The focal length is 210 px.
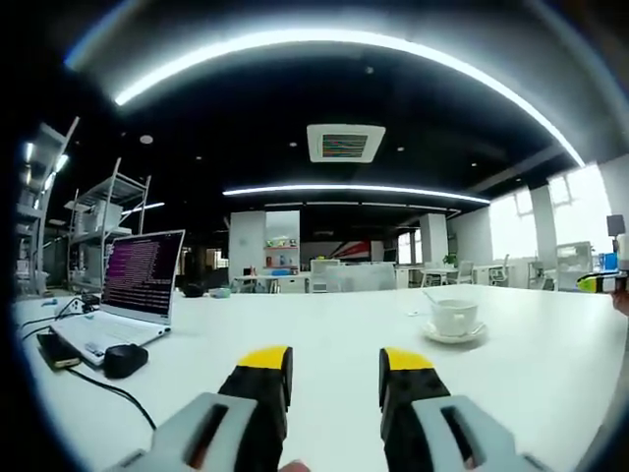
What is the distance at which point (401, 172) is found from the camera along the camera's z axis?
346.3 centimetres

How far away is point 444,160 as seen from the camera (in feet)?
9.431

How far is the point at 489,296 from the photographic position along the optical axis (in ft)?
2.177

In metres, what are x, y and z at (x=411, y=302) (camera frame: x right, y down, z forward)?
(0.315, 0.182, 0.748)

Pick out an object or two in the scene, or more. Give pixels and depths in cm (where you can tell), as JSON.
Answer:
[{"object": "black mouse", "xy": [125, 360]}, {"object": "white coffee cup", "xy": [455, 316], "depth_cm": 30.2}, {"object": "open laptop", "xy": [133, 290]}, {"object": "white table", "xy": [344, 333], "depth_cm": 43.9}]

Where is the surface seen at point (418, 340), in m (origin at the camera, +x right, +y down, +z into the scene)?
(0.174, 0.168, 0.359)

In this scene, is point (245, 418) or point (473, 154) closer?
point (245, 418)

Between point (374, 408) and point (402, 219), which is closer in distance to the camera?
point (374, 408)

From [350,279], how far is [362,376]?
1.023 meters

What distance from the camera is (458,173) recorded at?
10.635 feet

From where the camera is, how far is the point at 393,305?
72.7cm

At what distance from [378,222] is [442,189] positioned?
2.047 metres

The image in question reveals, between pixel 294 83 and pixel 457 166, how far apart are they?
3057 millimetres

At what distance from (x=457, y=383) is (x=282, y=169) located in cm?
363.1

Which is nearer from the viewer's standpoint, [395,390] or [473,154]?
[395,390]

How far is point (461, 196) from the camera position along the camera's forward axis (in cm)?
420.3

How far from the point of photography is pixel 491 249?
439.2cm

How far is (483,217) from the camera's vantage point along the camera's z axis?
4.673 meters
